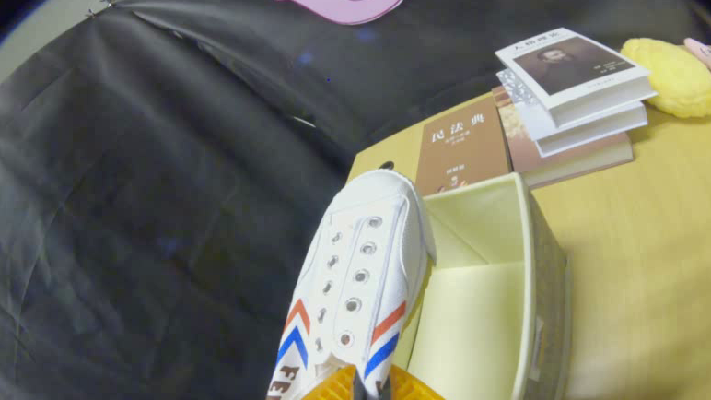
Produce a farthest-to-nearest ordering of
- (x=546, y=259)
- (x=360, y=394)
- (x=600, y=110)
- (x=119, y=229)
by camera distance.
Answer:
(x=119, y=229) → (x=600, y=110) → (x=546, y=259) → (x=360, y=394)

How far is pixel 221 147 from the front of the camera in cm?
81.0

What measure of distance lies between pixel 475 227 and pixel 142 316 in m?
0.749

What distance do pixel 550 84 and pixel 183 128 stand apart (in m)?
0.855

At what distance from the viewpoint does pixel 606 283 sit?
0.728 feet

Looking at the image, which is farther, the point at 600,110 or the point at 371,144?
the point at 371,144

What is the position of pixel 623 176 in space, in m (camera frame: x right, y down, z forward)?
(0.329, -0.054, 0.266)

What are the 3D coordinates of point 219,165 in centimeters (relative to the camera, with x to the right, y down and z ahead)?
(-38.2, -12.4, 79.5)

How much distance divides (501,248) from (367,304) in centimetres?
22.3

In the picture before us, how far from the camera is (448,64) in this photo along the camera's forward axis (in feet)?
2.286

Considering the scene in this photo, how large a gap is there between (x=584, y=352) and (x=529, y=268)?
0.180 metres

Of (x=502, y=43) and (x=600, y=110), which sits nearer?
(x=600, y=110)

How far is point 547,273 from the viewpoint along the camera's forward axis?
176 mm

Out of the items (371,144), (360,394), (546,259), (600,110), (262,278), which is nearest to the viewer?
(360,394)

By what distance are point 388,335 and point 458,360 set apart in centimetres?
25.3

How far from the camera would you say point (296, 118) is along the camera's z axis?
3.102 feet

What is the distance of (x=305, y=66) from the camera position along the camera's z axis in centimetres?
80.4

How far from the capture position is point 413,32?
2.127ft

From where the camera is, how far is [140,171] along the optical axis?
65.2 centimetres

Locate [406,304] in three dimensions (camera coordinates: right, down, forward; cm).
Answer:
(2.4, 5.5, 13.1)

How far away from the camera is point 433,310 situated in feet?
1.206

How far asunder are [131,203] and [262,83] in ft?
1.805

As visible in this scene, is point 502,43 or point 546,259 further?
point 502,43
